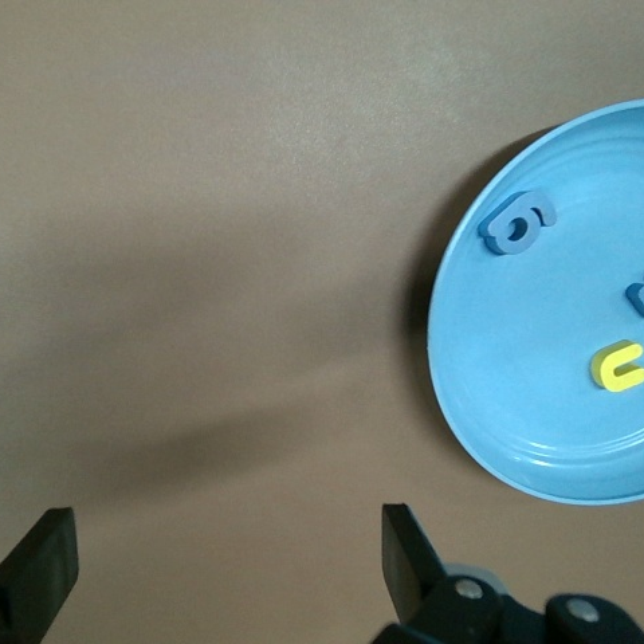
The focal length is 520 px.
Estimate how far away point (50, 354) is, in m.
0.26
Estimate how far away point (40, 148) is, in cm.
23.3
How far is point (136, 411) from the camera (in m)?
0.26
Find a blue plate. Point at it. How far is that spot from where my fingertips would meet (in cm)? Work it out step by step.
Where the fingertips would meet: pixel (230, 513), depth ≈ 16.4 cm
Blue plate: pixel (517, 403), depth ≈ 27.2 cm
Ahead = object depth - fingertip depth = 27.2 - 16.4 = 10.8 cm
Right of the fingertips ≈ 14.4 cm
Down from the fingertips ≈ -1.8 cm
Distance = √(ahead² + right² + down²) = √(10.8² + 14.4² + (-1.8)²) = 18.1 cm
